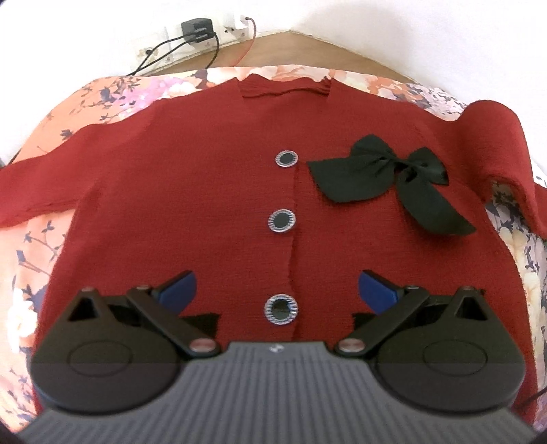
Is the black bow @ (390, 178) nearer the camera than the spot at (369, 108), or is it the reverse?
Should be the black bow @ (390, 178).
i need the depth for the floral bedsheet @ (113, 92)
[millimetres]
Approximately 329 mm.
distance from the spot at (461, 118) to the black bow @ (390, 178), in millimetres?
The distance is about 168 mm.
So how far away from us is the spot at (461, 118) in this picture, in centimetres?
The spot at (461, 118) sits about 26.4 cm away.
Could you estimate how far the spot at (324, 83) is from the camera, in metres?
0.343 m.
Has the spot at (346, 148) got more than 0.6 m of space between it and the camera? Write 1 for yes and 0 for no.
0
